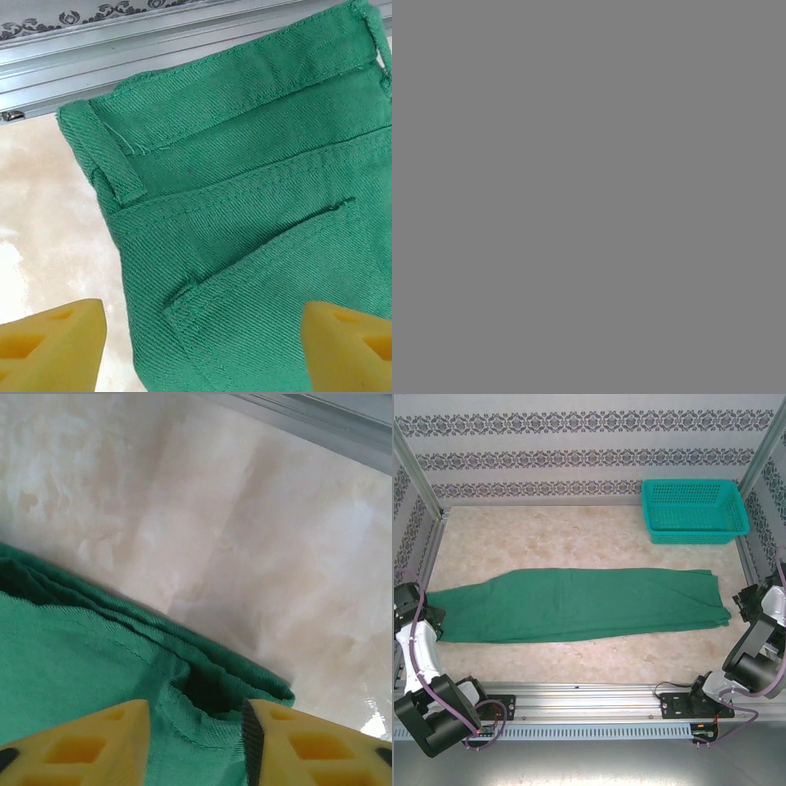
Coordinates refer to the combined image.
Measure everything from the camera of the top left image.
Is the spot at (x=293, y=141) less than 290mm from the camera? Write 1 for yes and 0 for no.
1
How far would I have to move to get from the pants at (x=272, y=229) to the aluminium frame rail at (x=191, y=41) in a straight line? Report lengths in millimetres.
127
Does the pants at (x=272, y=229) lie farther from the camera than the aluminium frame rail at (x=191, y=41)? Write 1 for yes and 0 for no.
0
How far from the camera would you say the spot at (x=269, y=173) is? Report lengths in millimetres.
171
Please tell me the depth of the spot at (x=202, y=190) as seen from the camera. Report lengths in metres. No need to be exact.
0.17
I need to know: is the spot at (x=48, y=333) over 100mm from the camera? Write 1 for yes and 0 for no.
0
